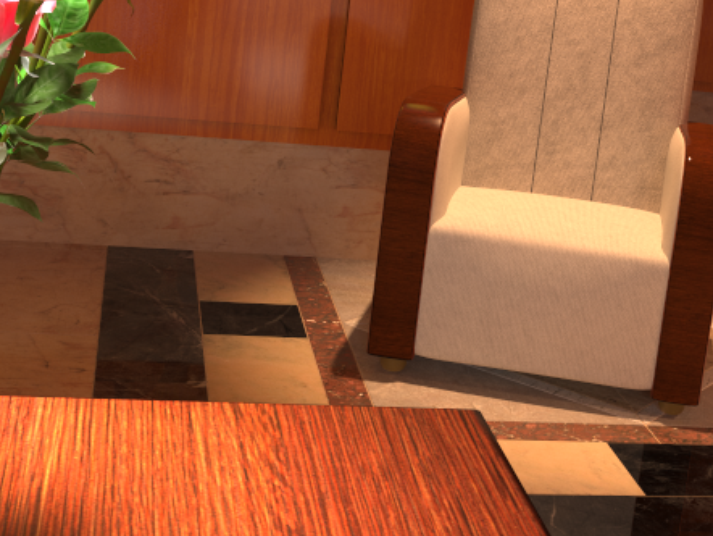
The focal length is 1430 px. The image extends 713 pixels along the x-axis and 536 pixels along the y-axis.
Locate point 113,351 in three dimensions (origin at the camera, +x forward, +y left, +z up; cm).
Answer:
(321, 52, -17)

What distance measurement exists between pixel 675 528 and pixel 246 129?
1769 millimetres

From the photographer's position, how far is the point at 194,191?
3.95 m

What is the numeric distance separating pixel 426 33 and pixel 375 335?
1050mm

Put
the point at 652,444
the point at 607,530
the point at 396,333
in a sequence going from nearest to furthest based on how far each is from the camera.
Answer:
the point at 607,530 → the point at 652,444 → the point at 396,333

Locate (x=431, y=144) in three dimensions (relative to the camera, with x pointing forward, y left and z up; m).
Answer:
(3.08, -0.16, 0.27)

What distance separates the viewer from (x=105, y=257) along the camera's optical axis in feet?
12.7

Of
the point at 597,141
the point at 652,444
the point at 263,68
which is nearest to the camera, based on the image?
the point at 652,444

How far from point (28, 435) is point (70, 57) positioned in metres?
0.46

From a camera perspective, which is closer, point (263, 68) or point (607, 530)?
point (607, 530)

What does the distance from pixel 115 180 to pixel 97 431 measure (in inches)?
98.6

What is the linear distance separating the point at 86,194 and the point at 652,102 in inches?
60.8

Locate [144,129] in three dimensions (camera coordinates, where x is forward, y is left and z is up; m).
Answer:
(3.87, 0.57, 0.37)

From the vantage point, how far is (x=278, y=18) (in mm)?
3806

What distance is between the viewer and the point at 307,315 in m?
3.56

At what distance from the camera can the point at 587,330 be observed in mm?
3092

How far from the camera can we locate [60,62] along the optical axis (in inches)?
44.8

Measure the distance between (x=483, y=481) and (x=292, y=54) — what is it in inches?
100

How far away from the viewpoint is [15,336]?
3.24 metres

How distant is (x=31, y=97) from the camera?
1054 mm

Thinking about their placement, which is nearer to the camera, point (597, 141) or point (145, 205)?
point (597, 141)

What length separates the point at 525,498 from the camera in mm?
1414

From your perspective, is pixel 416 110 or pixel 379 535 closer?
pixel 379 535
